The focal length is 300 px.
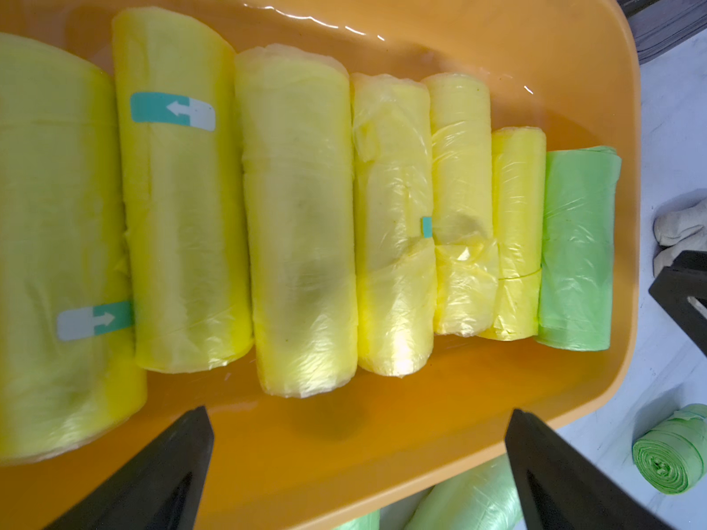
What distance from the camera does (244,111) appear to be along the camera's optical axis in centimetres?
12.1

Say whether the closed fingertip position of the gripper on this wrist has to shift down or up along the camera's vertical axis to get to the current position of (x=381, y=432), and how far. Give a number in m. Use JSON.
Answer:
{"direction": "down", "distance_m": 0.035}

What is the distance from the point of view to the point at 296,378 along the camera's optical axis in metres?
0.128

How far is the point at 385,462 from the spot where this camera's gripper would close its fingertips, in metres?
0.062

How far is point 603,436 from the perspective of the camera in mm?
307

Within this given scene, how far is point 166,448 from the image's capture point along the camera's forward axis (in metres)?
0.079

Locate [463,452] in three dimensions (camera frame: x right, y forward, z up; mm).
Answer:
(56, 147, -89)

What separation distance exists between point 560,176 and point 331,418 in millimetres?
200

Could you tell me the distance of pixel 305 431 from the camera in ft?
0.522

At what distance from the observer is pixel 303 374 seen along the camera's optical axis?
128 millimetres

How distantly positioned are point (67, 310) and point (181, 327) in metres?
0.034

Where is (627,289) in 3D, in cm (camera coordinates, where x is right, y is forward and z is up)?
(18.9, 19.2, -1.6)

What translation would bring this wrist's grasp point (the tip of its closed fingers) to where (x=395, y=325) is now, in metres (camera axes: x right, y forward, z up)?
(0.014, 0.050, 0.021)

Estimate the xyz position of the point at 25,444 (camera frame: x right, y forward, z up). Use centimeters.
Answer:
(-10.4, 10.2, -5.4)

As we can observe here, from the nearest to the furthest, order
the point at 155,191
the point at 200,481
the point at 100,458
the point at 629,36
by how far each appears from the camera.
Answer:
the point at 200,481, the point at 155,191, the point at 100,458, the point at 629,36

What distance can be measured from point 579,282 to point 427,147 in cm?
13.4

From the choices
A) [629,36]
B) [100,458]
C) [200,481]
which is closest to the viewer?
[200,481]

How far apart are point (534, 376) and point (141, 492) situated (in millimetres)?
223

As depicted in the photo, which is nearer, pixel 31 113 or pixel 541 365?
pixel 31 113

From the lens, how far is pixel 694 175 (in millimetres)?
356

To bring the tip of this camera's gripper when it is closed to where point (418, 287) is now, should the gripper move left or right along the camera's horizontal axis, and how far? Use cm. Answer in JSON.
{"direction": "right", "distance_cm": 2.6}

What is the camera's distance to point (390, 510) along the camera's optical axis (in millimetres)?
209

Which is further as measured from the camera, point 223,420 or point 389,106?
point 223,420

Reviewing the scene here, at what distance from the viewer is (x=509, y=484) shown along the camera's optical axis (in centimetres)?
19.3

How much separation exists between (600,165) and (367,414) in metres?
0.204

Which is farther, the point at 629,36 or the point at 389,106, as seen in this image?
the point at 629,36

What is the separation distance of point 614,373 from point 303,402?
207 millimetres
